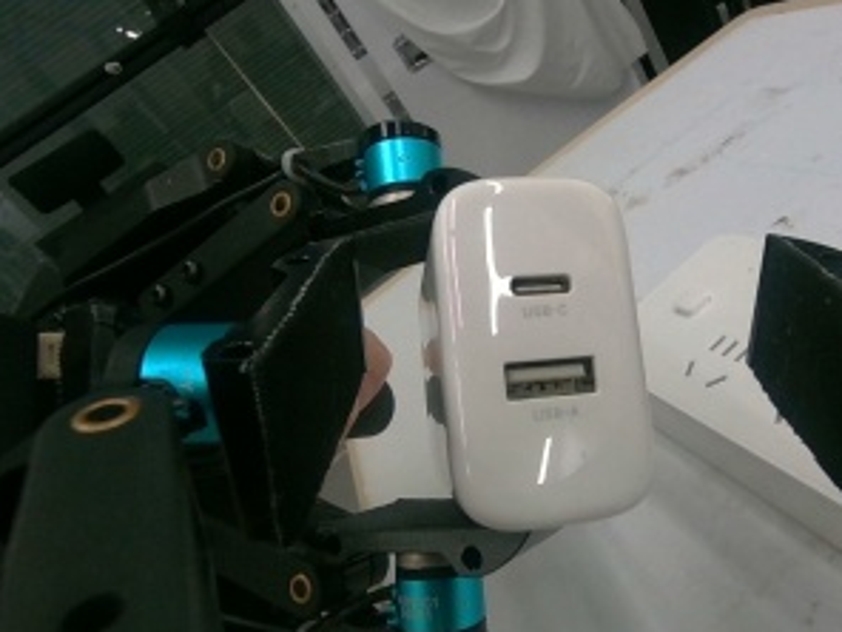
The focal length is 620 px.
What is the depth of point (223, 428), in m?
0.077
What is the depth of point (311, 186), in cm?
12.5
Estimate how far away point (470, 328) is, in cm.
8.3
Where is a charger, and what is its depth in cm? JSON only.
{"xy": [539, 357], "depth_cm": 8.4}
